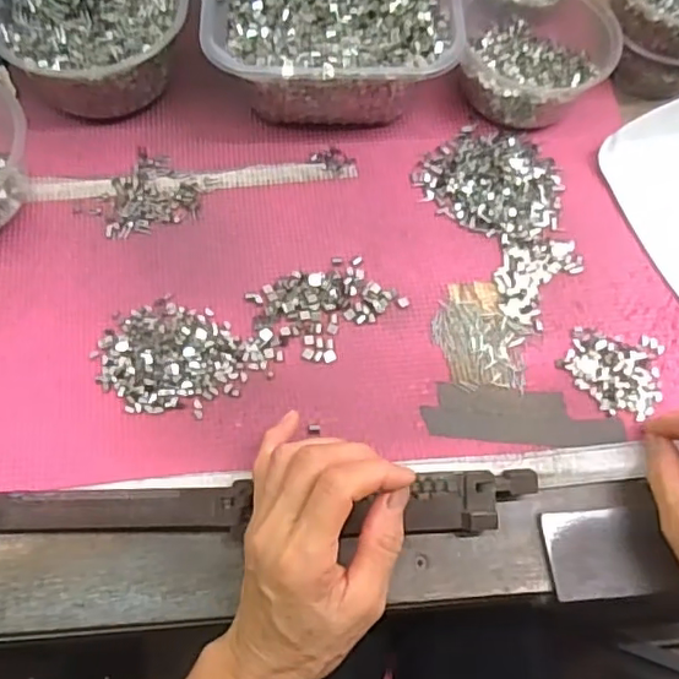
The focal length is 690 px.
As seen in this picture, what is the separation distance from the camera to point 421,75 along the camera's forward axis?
453mm

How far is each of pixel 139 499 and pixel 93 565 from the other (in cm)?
5.1

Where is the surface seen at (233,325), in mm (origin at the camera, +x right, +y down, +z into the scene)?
(-68, -9, 438)

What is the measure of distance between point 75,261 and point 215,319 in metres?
0.105

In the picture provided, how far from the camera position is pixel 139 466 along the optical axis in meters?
0.399

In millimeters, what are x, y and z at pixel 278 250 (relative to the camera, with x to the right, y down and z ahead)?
(-41, -60, 467)

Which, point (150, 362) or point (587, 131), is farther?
point (587, 131)

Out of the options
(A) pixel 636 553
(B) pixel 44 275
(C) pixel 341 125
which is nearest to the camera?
(A) pixel 636 553

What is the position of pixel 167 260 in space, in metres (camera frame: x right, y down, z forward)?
(-0.116, -0.053, 0.461)

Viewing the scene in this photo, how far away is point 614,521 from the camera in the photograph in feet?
1.326

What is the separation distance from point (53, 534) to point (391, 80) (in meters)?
0.352

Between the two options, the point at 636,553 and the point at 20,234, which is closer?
the point at 636,553

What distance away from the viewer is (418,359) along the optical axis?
0.437 meters

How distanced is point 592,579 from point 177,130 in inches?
16.12

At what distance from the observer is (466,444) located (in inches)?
16.44

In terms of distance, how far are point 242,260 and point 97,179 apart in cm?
12.4

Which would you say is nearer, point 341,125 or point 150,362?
point 150,362

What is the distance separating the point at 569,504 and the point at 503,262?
16.3cm

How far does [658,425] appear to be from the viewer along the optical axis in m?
0.399

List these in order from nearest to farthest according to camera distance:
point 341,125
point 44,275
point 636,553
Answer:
point 636,553, point 44,275, point 341,125

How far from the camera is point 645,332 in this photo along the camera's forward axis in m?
0.453

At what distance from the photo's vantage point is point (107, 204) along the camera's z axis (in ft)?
1.554

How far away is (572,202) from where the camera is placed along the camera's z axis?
0.491 m
